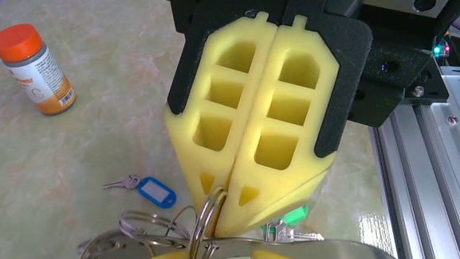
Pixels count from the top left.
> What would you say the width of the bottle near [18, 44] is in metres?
~0.051 m
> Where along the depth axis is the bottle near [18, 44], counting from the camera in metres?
~0.351 m
